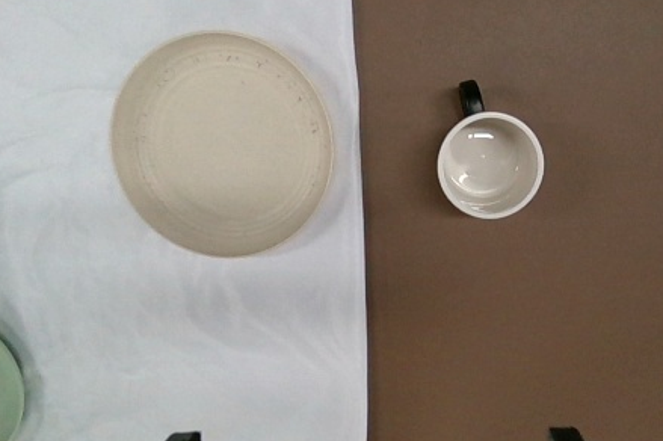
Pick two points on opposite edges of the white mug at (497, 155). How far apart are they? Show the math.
Physical span ≈ 10.7 cm
Edges: (444, 139), (543, 169)
Span in the image = sqrt((543 - 444)^2 + (169 - 139)^2) = 103 px
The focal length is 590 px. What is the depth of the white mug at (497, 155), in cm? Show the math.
Depth = focal length * physical span / span in the image = 590 * 10.7 / 103 = 61.3 cm
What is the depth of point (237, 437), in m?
0.668
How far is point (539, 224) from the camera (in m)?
0.616
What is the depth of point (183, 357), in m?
0.650
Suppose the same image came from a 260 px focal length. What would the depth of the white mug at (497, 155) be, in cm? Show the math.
Depth = focal length * physical span / span in the image = 260 * 10.7 / 103 = 27.0 cm
